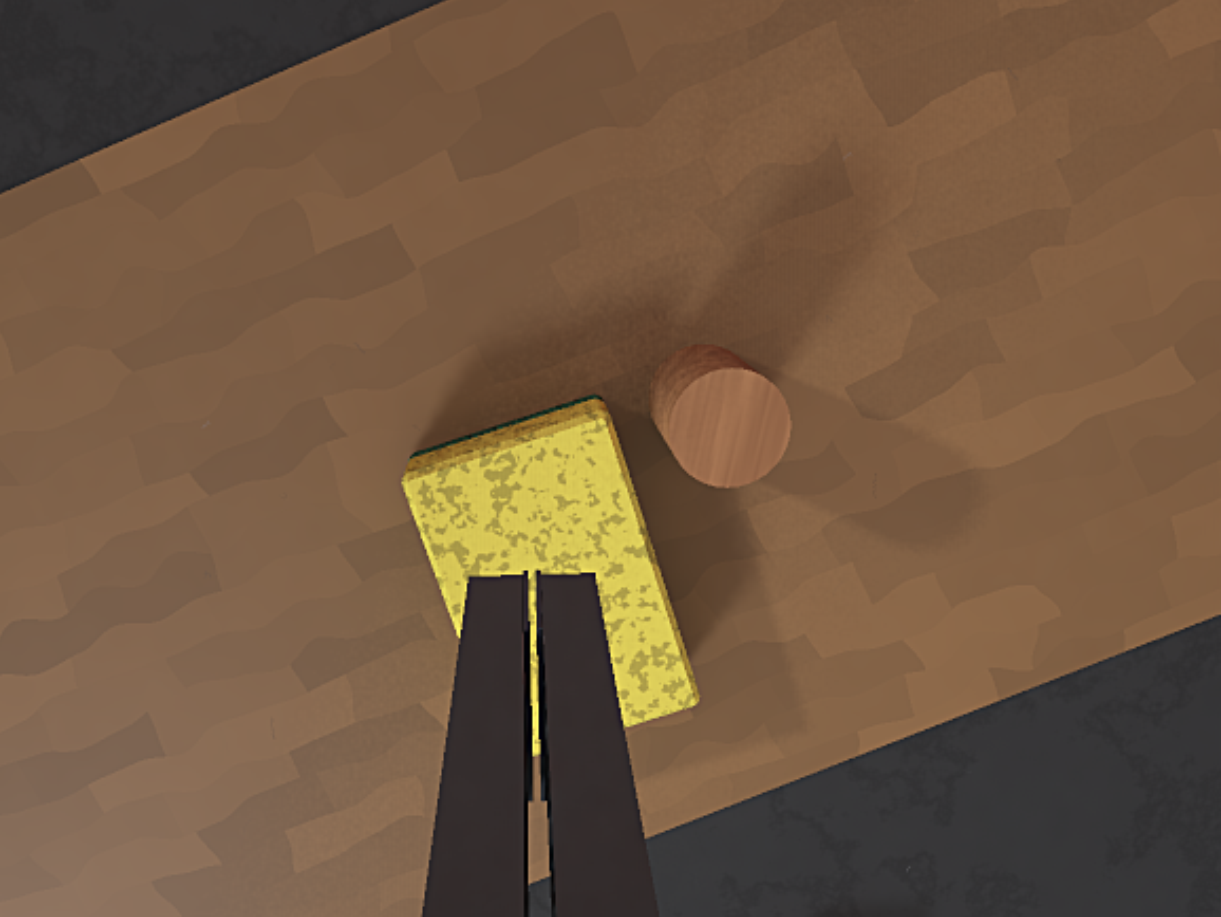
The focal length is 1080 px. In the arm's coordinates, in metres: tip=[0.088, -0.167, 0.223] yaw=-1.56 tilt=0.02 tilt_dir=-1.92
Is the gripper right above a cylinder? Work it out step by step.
Cylinder: at (719, 415)
Where the gripper would land: (517, 383)
Gap right in the picture ~ 0.056 m
Gap up in the picture ~ -0.002 m
Picture right, in the arm's axes = (cos(yaw), sin(yaw)) = (cos(-1.56), sin(-1.56)) = (0.011, -1.000)
Picture up, in the arm's axes = (-sin(yaw), cos(yaw)) = (1.000, 0.011)
Move = gap right * picture right + gap up * picture up = 0.056 * (0.011, -1.000) + (-0.002) * (1.000, 0.011) = (-0.001, -0.056) m
Target = tip + move = (0.088, -0.167) + (-0.001, -0.056) = (0.087, -0.223) m
Distance to move = sqrt((-0.001)**2 + (-0.056)**2) = 0.056 m
Lined up (within 0.02 m)? 0.056 >= 0.02, so no
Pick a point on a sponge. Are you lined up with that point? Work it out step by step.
Sponge: at (554, 522)
Where the gripper would land: (517, 383)
Gap right in the picture ~ 0.010 m
Gap up in the picture ~ -0.038 m
Picture right, in the arm's axes = (cos(yaw), sin(yaw)) = (cos(-1.56), sin(-1.56)) = (0.011, -1.000)
Picture up, in the arm's axes = (-sin(yaw), cos(yaw)) = (1.000, 0.011)
Move = gap right * picture right + gap up * picture up = 0.010 * (0.011, -1.000) + (-0.038) * (1.000, 0.011) = (-0.038, -0.010) m
Target = tip + move = (0.088, -0.167) + (-0.038, -0.010) = (0.050, -0.177) m
Distance to move = sqrt((-0.038)**2 + (-0.010)**2) = 0.039 m
Lined up (within 0.02 m)? 0.039 >= 0.02, so no
